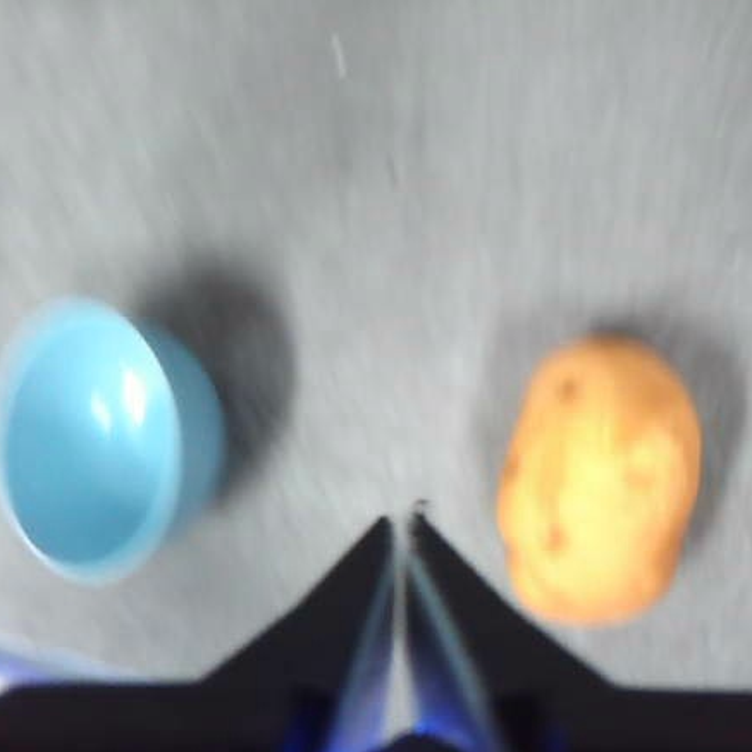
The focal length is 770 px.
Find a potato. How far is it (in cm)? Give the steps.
Pixel: (599, 479)
Edges: (562, 623), (636, 342)
Span in the image = √((636 - 562)² + (623 - 342)²) = 291 px
True span ≈ 9.5 cm
Depth = focal length × true span / span in the image = 770 × 9.5 / 291 = 25.1 cm
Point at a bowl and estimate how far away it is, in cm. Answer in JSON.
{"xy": [102, 439], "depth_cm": 40.2}
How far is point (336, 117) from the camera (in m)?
0.348
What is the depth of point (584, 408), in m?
0.243
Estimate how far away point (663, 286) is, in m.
0.278
